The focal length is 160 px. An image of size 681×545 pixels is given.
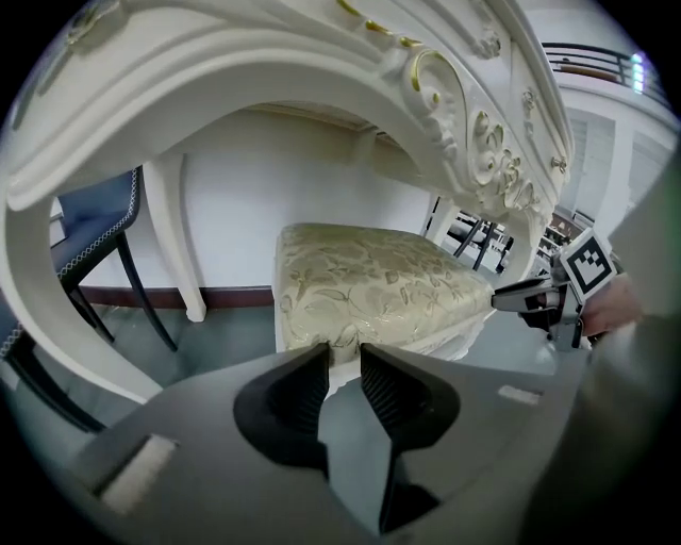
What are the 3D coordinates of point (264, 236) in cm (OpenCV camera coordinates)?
(-24.2, -10.8, 46.3)

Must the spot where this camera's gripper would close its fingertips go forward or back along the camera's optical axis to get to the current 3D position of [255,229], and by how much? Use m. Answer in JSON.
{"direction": "forward", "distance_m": 0.329}

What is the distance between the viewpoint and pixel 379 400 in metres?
0.079

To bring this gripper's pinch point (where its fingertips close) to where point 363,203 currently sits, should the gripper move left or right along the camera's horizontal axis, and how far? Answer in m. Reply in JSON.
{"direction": "right", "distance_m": 0.061}

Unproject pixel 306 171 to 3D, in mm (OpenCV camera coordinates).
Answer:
(-98, -274, 394)

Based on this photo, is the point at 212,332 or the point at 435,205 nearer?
the point at 212,332

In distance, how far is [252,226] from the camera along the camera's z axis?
429 millimetres

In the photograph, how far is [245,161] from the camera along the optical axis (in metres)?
0.321

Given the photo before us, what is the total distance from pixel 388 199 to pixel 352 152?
0.210 metres

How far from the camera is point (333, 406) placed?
1.221 feet

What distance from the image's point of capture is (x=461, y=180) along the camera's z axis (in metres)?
0.088

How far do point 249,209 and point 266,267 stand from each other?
0.680ft

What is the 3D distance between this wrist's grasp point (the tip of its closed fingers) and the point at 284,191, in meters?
0.439

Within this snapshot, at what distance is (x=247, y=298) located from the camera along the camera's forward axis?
1.828 feet

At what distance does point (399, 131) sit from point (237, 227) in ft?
1.579

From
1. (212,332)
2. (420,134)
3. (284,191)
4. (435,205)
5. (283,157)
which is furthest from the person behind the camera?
(435,205)

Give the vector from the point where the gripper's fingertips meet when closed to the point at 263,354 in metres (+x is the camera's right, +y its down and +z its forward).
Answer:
(-0.261, 0.213, 0.339)

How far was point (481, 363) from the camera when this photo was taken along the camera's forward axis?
54.4 cm

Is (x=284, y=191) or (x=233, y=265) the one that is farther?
(x=233, y=265)

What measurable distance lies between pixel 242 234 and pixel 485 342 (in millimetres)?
1196

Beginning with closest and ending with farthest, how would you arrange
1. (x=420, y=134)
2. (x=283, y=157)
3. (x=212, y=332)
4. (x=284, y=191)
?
1. (x=420, y=134)
2. (x=283, y=157)
3. (x=284, y=191)
4. (x=212, y=332)

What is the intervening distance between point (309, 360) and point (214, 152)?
49.3 centimetres

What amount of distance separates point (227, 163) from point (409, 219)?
0.648m

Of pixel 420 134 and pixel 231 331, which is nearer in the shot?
pixel 420 134

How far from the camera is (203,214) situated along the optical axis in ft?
1.152

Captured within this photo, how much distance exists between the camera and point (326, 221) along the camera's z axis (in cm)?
50.6

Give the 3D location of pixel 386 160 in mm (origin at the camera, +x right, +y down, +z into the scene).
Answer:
(139, -354, 441)
